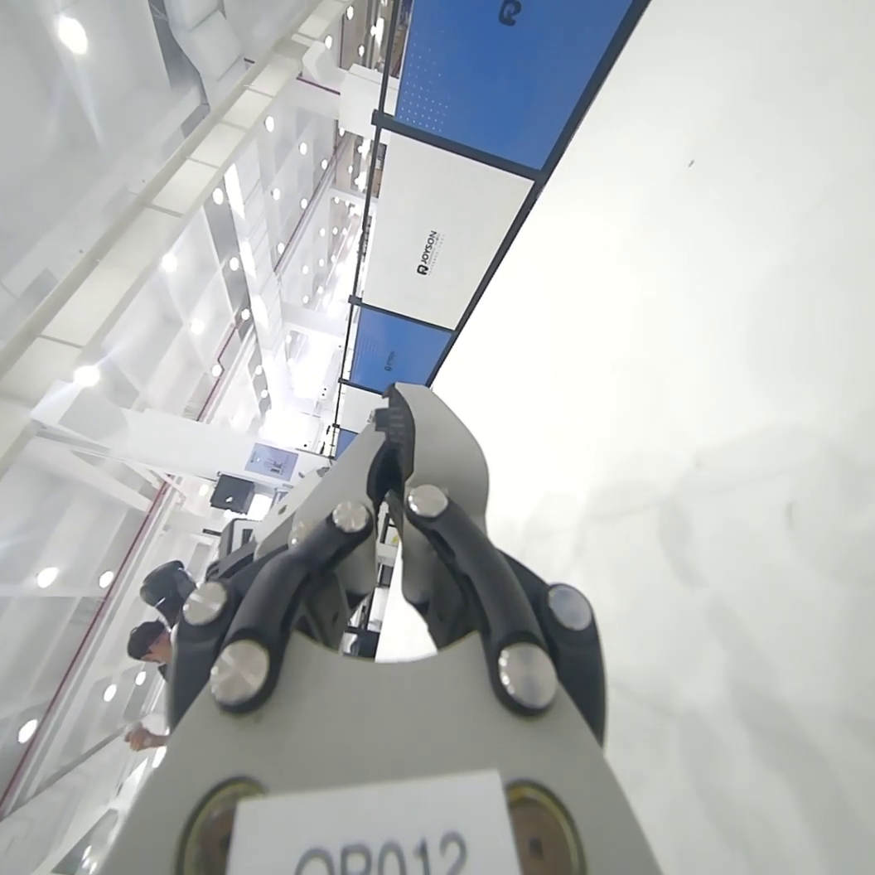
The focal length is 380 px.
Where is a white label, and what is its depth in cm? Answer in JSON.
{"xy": [370, 819], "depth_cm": 4.8}
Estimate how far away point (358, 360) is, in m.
3.71
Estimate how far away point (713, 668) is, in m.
0.11
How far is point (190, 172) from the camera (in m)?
4.69
